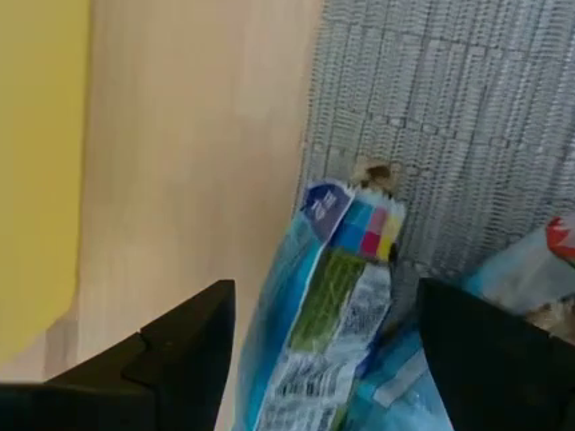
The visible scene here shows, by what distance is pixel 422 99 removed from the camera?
11.1 cm

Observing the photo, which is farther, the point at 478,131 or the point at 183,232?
the point at 183,232

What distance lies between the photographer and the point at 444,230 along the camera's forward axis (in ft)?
0.381

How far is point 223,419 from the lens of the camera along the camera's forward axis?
0.475 ft

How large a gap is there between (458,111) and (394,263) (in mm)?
42

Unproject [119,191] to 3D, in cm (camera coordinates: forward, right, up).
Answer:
(13.7, -5.4, 0.8)

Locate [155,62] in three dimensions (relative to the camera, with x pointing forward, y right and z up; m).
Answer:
(0.125, -0.039, 0.045)

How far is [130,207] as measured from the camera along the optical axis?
0.450ft

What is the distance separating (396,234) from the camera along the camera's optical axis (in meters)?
0.109

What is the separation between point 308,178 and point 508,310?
0.198 feet

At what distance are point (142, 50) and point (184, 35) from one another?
0.014 metres

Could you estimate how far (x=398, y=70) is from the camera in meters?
0.111

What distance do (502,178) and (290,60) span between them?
62mm

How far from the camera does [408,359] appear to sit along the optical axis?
11.4 centimetres

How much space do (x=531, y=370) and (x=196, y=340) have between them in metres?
0.053

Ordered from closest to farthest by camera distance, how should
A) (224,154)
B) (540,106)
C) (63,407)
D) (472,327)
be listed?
1. (63,407)
2. (472,327)
3. (540,106)
4. (224,154)

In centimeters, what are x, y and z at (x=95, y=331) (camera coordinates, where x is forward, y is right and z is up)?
(15.1, -6.9, -4.2)

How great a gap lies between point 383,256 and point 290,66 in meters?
0.056

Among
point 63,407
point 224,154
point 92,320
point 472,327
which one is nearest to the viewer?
point 63,407

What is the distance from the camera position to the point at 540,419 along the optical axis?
0.200ft

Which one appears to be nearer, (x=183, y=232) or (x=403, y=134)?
(x=403, y=134)

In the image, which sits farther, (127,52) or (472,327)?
(127,52)

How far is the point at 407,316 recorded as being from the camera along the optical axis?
122 mm
